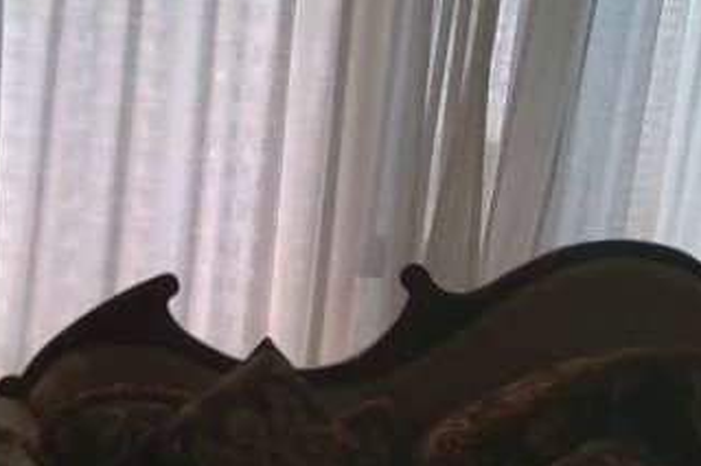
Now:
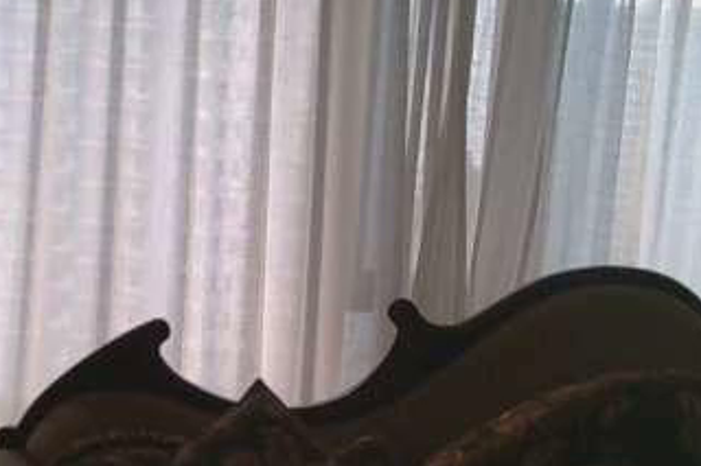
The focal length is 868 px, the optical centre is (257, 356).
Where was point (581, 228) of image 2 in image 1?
[599, 202]
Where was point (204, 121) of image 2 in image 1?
[221, 82]
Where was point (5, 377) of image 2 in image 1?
[11, 328]
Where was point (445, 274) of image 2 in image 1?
[458, 241]
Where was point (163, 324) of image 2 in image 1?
[172, 280]
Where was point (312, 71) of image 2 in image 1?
[333, 28]
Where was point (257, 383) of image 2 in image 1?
[265, 343]
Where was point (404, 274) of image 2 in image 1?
[417, 240]
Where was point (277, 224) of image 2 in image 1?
[290, 184]
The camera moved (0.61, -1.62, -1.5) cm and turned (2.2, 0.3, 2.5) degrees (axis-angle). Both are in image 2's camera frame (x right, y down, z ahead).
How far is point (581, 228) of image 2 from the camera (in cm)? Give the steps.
Same point in image 1: (599, 202)
Lens distortion: small
With the camera's turn undone = (599, 202) rotated by (-2.2, -0.3, -2.5) degrees = (585, 222)
Disparity in y = 222 − 228 = -6 px, too small to triangulate
Depth by eye ≈ 264.0 cm
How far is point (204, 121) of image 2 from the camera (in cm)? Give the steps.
Same point in image 1: (221, 82)
Lens distortion: small
With the camera's turn undone = (221, 82) rotated by (-2.2, -0.3, -2.5) degrees = (206, 120)
Disparity in x = 206 − 204 = 2 px, too small to triangulate
Depth by eye ≈ 248.3 cm
